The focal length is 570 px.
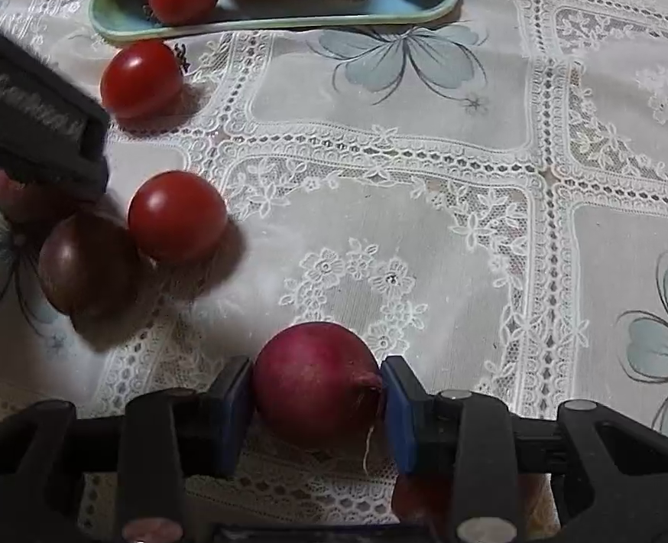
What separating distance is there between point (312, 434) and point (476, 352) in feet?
0.230

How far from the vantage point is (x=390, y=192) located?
20.7 centimetres

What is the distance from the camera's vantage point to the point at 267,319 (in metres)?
0.188

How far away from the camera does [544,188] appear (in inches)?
8.11

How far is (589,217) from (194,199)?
5.67 inches

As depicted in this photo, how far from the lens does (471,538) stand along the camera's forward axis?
0.058 metres

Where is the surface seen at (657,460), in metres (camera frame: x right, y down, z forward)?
(0.048, 0.029, 0.072)

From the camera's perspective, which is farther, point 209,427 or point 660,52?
point 660,52

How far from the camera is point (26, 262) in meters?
0.198

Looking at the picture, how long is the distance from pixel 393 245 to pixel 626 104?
0.132 meters

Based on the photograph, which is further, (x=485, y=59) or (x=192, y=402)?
(x=485, y=59)

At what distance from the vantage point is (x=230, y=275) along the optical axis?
0.643 feet

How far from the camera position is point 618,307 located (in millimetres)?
184

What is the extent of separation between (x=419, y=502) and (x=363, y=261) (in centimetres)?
8.6

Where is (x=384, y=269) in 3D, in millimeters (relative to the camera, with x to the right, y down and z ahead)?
(17, -1, 194)

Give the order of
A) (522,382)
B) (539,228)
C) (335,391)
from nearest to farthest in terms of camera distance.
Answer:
(335,391), (522,382), (539,228)

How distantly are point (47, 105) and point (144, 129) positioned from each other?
0.409 ft

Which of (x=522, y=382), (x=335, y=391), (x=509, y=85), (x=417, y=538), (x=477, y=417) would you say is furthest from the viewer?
(x=509, y=85)

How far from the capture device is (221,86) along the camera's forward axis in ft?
0.779

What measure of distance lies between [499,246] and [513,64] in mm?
90

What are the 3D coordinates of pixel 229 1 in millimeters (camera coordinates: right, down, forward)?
(-51, -133, 256)

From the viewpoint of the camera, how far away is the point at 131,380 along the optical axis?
0.179 meters
